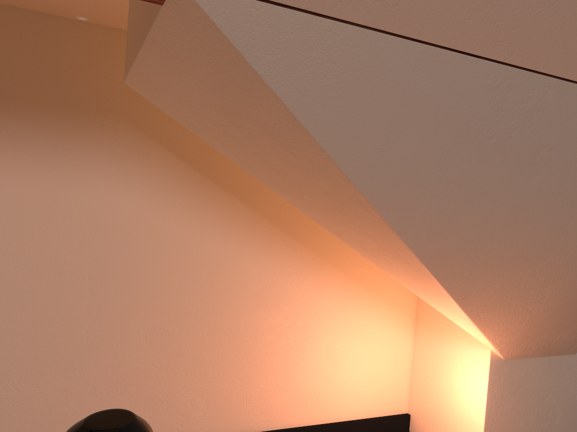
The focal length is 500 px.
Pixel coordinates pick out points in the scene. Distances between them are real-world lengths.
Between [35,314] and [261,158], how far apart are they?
1.20 meters

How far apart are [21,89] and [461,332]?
227cm

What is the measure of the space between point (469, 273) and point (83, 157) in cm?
158

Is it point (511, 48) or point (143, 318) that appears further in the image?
point (143, 318)

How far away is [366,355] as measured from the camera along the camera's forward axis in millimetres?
2719

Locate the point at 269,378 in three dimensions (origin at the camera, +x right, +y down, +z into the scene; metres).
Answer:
(-0.10, 0.71, 2.49)

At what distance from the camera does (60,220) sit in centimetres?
204

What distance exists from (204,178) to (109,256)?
0.54m

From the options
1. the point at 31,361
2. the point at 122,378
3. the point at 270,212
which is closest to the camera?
the point at 31,361

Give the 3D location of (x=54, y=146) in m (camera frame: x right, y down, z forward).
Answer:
(-0.94, -0.36, 2.02)

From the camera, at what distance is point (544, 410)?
2.53m

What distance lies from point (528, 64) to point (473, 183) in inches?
14.1

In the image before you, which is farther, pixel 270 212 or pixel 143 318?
pixel 270 212

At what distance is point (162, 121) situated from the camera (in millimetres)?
2192

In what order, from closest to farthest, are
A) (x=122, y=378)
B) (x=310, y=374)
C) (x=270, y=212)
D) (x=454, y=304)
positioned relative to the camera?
1. (x=454, y=304)
2. (x=122, y=378)
3. (x=270, y=212)
4. (x=310, y=374)

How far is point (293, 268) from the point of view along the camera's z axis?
2.49 meters

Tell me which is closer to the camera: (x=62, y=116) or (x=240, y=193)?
(x=62, y=116)

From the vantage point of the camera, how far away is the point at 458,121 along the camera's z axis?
1282mm

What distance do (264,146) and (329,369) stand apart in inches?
61.7

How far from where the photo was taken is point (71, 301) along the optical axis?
6.82ft

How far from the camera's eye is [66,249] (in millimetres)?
2053

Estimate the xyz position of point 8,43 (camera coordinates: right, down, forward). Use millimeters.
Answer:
(-1093, -751, 1946)

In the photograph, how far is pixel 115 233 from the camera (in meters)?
2.13
